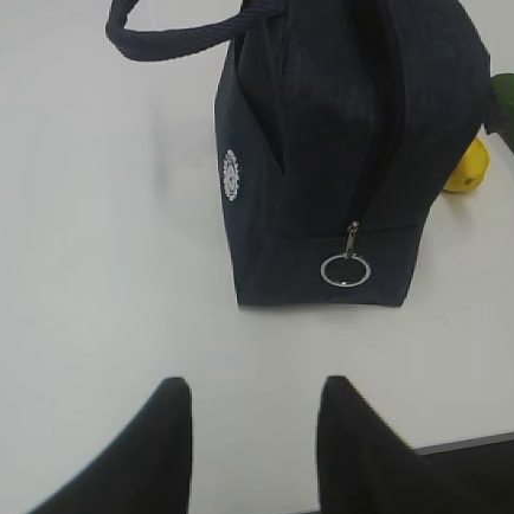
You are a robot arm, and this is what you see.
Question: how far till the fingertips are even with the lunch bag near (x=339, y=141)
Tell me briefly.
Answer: The approach-axis offset between the TCP and the lunch bag near (x=339, y=141) is 205 millimeters.

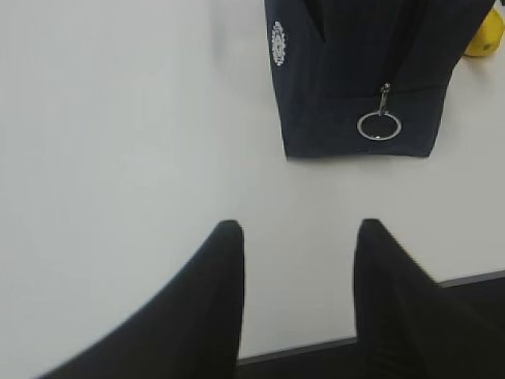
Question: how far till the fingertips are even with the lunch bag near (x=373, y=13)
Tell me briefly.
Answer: The approach-axis offset between the TCP and the lunch bag near (x=373, y=13) is 205 millimeters.

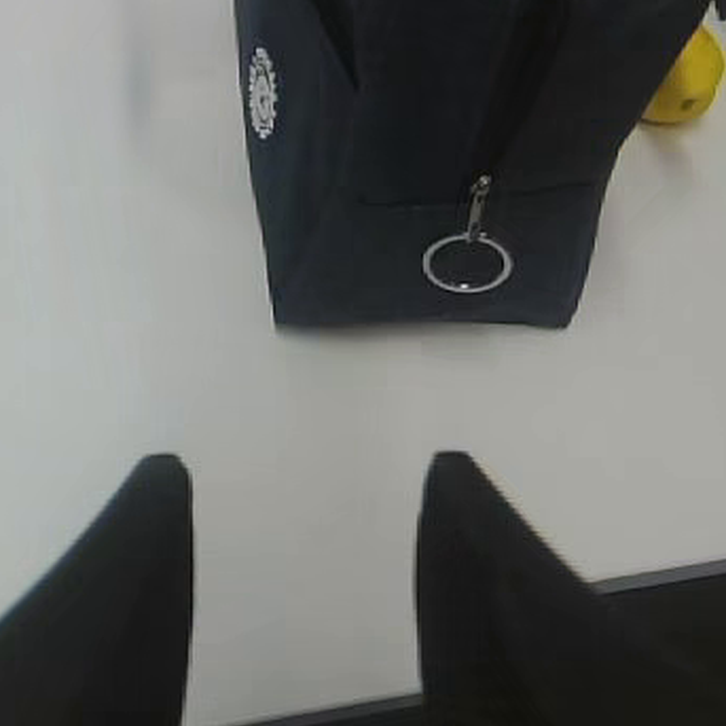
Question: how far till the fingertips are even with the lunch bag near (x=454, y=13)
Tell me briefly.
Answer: The approach-axis offset between the TCP and the lunch bag near (x=454, y=13) is 203 millimeters.

